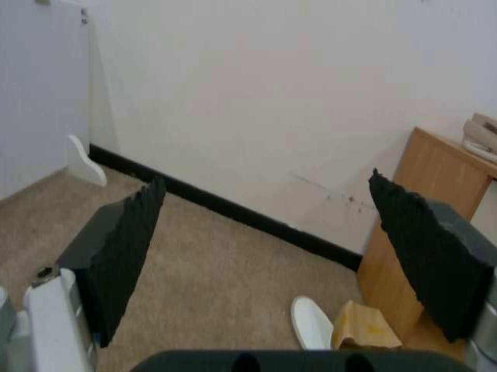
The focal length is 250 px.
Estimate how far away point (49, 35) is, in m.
0.697
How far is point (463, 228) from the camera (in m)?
0.084
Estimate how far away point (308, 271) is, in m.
0.862
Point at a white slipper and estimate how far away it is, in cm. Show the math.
Location: (313, 327)
Opposite edges: (292, 323), (331, 323)
Size in the image = 331 - 292 = 39 px
Real size: about 10.4 cm
Depth = focal length * real size / size in the image = 250 * 10.4 / 39 = 66.7 cm
